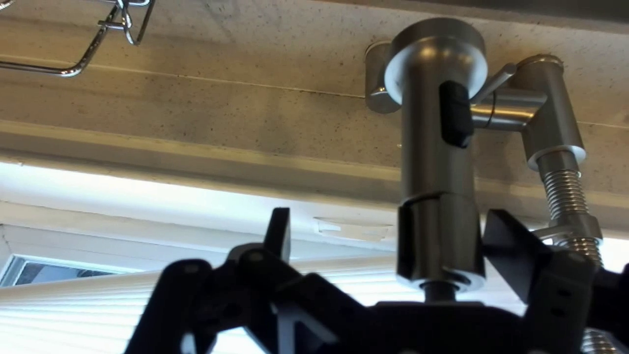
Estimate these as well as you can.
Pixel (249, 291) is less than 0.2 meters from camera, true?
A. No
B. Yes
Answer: B
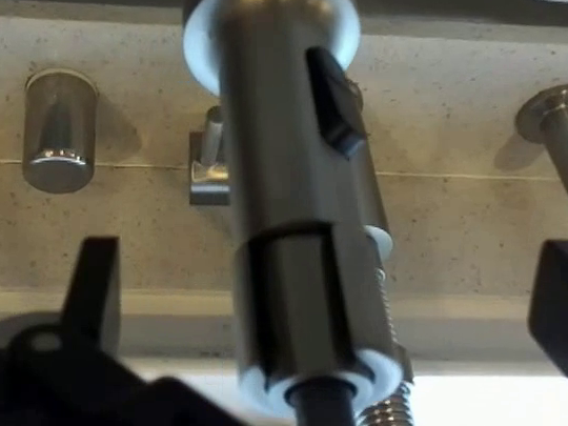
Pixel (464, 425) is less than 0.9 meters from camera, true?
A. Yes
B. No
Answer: A
